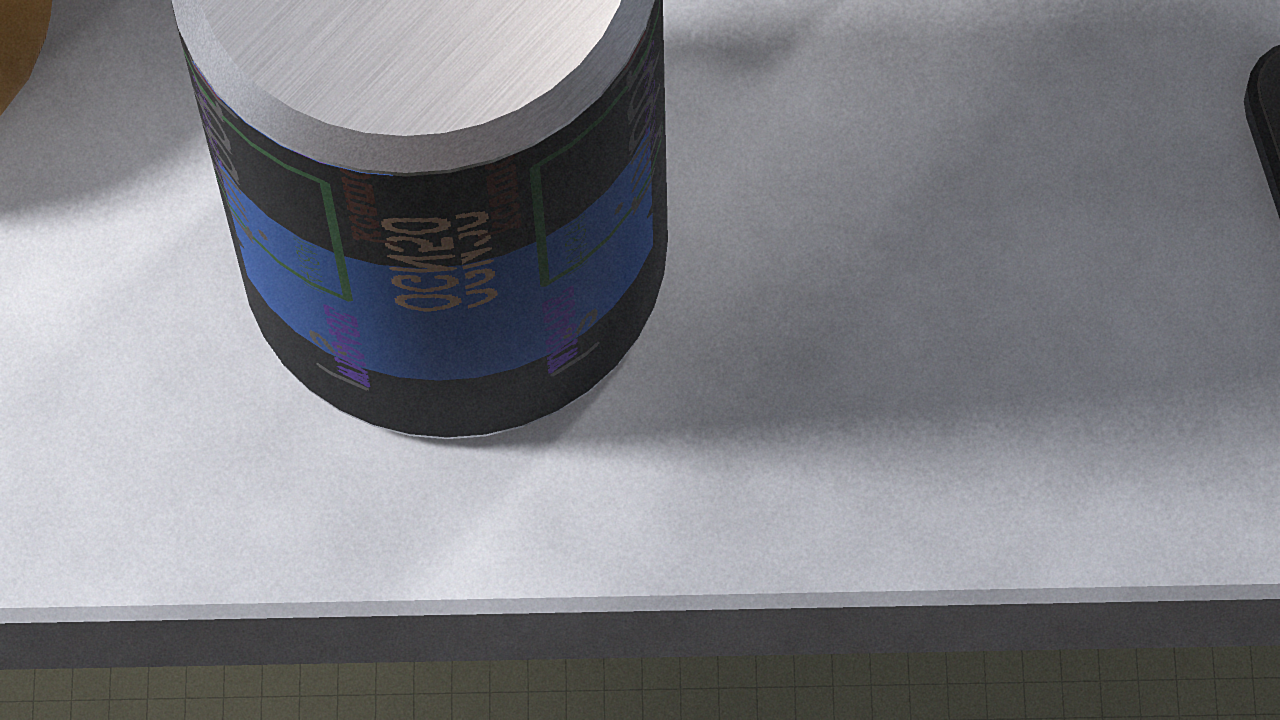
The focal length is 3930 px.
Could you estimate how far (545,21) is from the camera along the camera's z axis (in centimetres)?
57.8

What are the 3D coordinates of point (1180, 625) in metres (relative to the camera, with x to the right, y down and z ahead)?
(0.092, 0.045, 0.671)

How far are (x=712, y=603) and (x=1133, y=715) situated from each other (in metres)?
0.938

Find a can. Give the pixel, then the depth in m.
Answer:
(439,195), 0.581 m

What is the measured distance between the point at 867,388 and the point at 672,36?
7.6cm

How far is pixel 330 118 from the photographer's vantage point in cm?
57.2

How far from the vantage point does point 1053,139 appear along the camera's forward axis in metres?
0.692

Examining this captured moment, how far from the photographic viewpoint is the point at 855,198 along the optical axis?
2.257 ft

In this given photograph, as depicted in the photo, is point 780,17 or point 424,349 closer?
point 424,349

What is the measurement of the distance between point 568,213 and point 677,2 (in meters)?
0.111

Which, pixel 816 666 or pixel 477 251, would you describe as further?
pixel 816 666

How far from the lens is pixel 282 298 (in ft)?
2.092

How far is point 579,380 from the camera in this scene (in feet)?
2.172

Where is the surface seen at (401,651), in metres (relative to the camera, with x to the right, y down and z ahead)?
(-0.041, 0.050, 0.677)

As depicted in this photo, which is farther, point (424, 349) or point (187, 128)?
point (187, 128)

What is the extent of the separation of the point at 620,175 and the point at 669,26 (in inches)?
3.86

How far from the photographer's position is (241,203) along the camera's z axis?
615 mm

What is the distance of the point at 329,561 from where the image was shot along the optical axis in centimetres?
66.2
